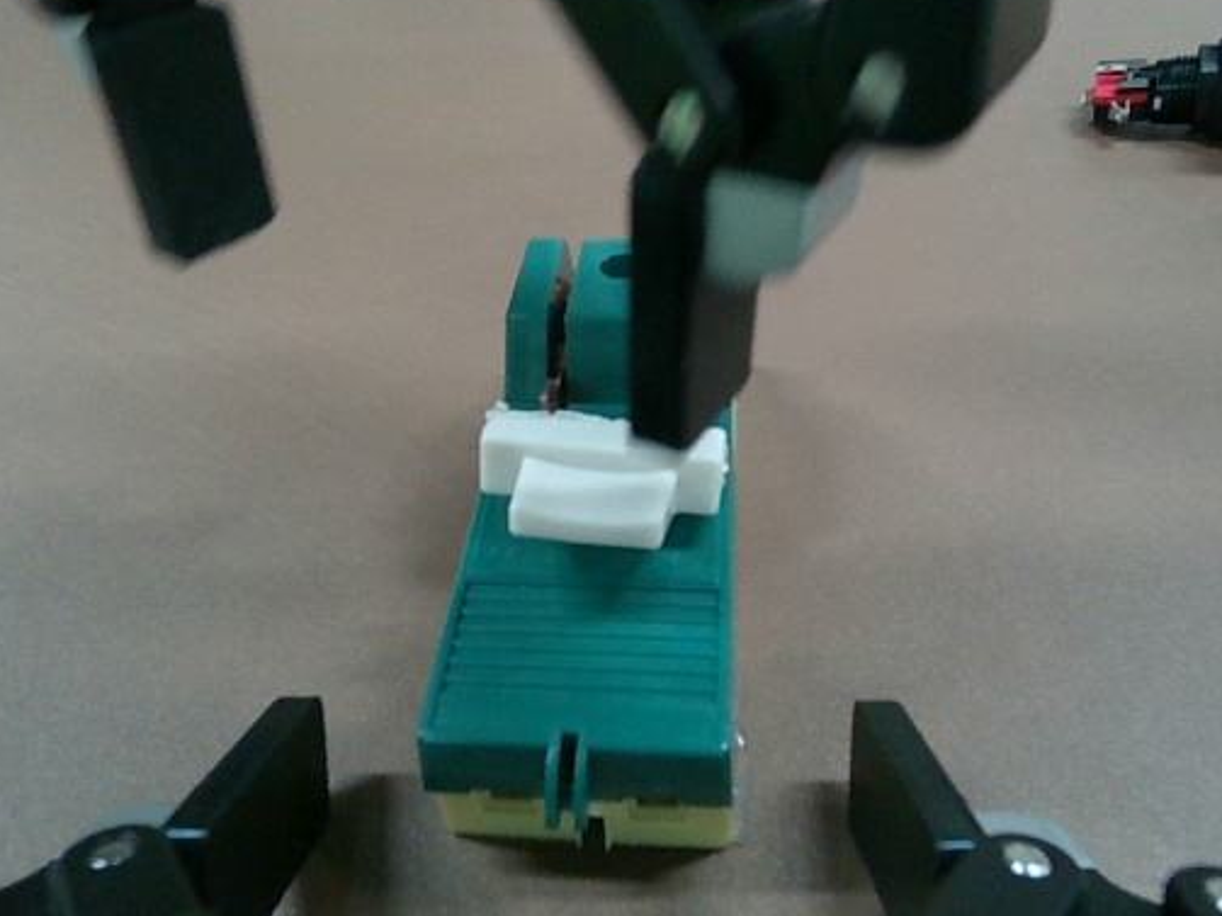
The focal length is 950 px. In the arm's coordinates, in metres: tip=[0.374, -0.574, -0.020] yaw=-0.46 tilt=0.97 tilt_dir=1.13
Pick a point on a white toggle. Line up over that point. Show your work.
White toggle: at (601, 484)
Going straight down, the gripper lands at: (589, 757)
Error right in the picture ≈ 0.005 m
Error up in the picture ≈ 0.014 m
Picture right, in the arm's axes = (cos(yaw), sin(yaw)) = (cos(-0.46), sin(-0.46)) = (0.896, -0.444)
Picture up, in the arm's axes = (-sin(yaw), cos(yaw)) = (0.444, 0.896)
Move = error right * picture right + error up * picture up = 0.005 * (0.896, -0.444) + 0.014 * (0.444, 0.896) = (0.011, 0.010) m
New position = tip + move = (0.374, -0.574) + (0.011, 0.010) = (0.385, -0.564) m
Distance to move = sqrt(0.011^2 + 0.010^2) = 0.015 m
Already lined up (within 0.02 m)? 0.015 < 0.02, so yes
